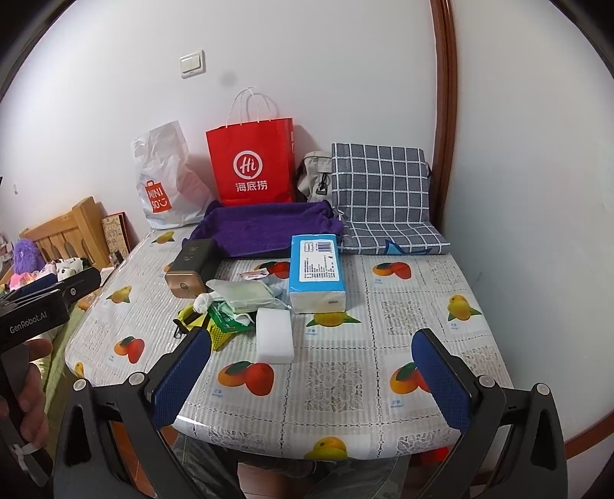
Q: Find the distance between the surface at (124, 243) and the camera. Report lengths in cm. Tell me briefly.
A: Close to 82.2 centimetres.
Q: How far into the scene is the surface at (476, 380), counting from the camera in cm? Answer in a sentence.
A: It's roughly 6.2 centimetres from the lens.
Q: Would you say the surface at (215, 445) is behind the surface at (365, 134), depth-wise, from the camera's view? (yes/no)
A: No
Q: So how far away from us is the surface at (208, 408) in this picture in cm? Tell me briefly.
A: Depth: 25.9 centimetres.
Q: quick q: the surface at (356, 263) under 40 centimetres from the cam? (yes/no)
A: No
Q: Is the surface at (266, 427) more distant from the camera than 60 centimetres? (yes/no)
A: No
